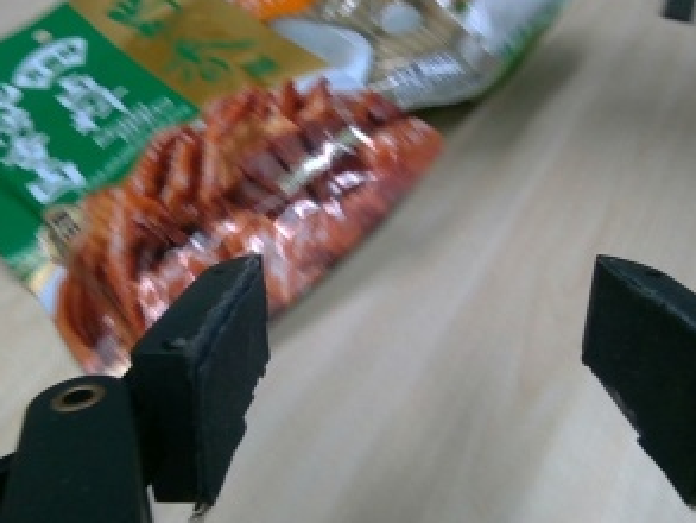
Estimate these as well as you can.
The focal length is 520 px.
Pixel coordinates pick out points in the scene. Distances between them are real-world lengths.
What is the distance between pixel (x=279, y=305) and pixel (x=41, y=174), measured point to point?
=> about 12.8 centimeters
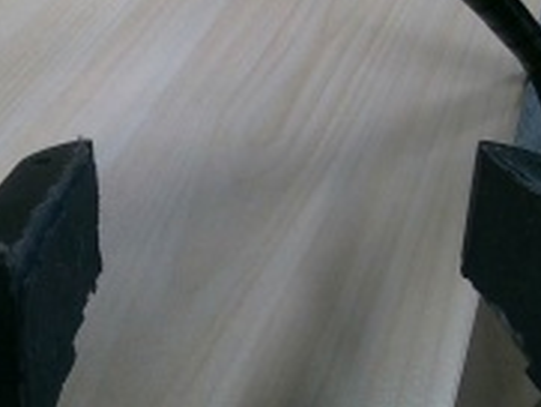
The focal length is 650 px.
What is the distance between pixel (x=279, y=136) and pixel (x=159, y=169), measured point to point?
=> about 3.8 centimeters
